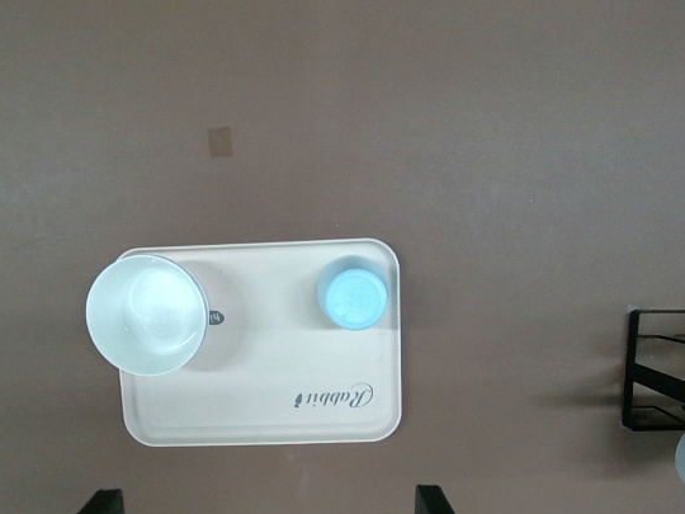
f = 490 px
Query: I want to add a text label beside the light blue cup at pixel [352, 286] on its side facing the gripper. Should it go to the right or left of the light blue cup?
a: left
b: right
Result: a: left
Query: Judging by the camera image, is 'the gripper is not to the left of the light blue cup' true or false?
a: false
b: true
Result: a: false
